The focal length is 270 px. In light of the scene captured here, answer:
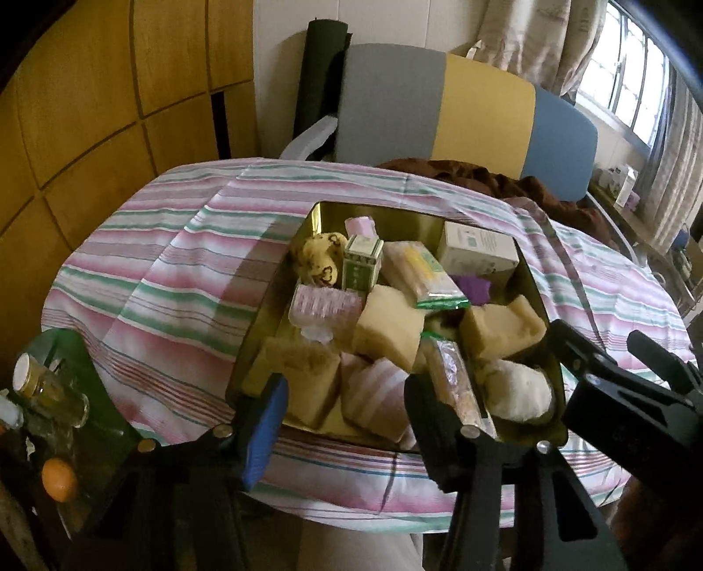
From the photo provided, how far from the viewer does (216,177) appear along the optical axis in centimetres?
47.6

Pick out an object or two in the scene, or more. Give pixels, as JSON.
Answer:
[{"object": "bottle", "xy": [48, 389]}, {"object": "orange ball", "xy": [57, 479]}]

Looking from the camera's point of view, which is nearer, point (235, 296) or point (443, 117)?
point (235, 296)

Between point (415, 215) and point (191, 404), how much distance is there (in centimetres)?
32.6

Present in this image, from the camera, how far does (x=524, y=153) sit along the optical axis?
2.449 feet

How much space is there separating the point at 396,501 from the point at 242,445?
17.0 centimetres

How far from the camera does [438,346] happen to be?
0.21 meters

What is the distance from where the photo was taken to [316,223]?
0.34 meters

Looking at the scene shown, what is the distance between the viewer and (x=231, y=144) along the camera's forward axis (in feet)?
3.14

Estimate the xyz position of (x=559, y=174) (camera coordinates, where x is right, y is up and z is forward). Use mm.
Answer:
(881, 546, 745)

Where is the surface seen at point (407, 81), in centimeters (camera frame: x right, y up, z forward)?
(22.6, 81.7, 70.5)

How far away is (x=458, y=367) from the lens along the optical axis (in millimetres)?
202

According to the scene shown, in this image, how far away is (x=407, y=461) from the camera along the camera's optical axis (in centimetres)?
18.8

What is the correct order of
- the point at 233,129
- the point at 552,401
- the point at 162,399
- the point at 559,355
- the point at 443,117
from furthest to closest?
the point at 233,129, the point at 443,117, the point at 162,399, the point at 552,401, the point at 559,355

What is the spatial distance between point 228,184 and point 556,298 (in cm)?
60.6

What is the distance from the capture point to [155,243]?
342 millimetres

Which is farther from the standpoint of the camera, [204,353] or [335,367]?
[204,353]

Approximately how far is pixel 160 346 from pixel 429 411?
0.27m
